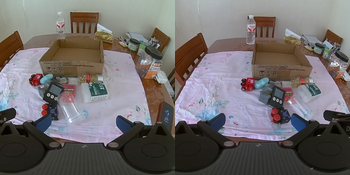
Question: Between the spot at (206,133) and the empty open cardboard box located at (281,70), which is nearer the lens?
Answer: the spot at (206,133)

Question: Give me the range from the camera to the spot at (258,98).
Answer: about 349 mm

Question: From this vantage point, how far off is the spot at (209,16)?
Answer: about 1020 mm

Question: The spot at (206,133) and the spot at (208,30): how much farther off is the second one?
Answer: about 1113 mm

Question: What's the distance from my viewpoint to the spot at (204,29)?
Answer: about 1146 mm

